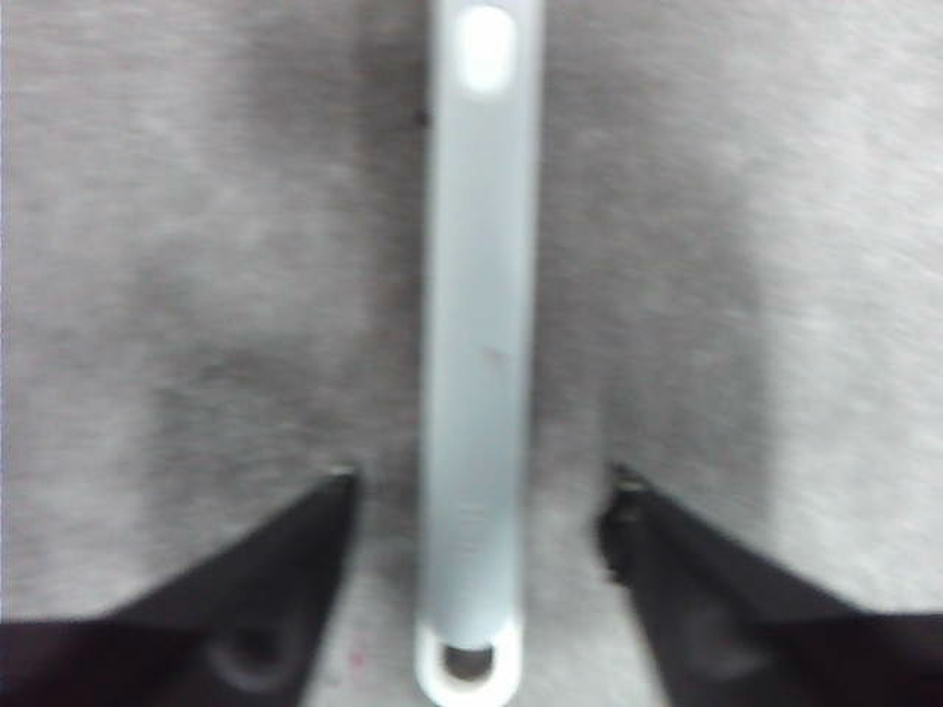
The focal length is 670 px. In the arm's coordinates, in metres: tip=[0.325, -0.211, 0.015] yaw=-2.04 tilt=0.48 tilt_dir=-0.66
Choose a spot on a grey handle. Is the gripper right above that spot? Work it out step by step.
Grey handle: pixel (475, 370)
Going straight down, the gripper lands at: (482, 489)
Gap right in the picture ~ -0.002 m
Gap up in the picture ~ 0.022 m
Picture right, in the arm's axes = (cos(yaw), sin(yaw)) = (cos(-2.04), sin(-2.04)) = (-0.452, -0.892)
Picture up, in the arm's axes = (-sin(yaw), cos(yaw)) = (0.892, -0.452)
Move = gap right * picture right + gap up * picture up = -0.002 * (-0.452, -0.892) + 0.022 * (0.892, -0.452) = (0.021, -0.008) m
Goal = tip + move = (0.325, -0.211) + (0.021, -0.008) = (0.346, -0.219) m
Length of the move = sqrt(0.021**2 + (-0.008)**2) = 0.022 m
Lined up (within 0.02 m)? 0.022 >= 0.02, so no
